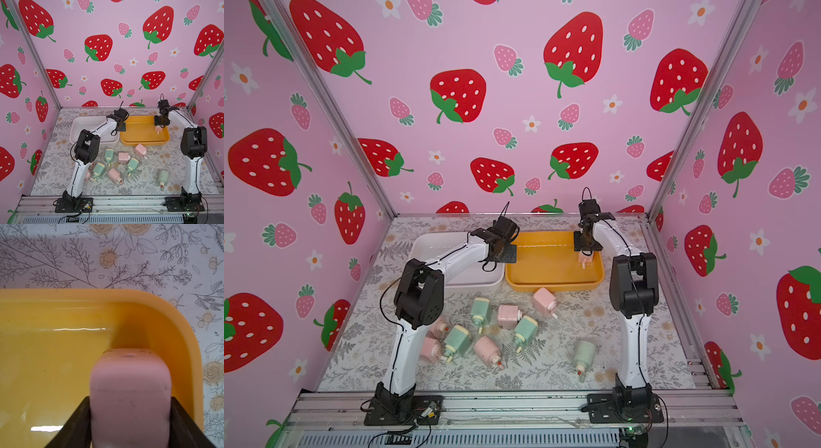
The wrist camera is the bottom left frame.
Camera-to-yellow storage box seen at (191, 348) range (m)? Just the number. 0.085
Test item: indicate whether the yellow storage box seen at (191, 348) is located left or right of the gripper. right
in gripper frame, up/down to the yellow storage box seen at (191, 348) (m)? up by 0.042
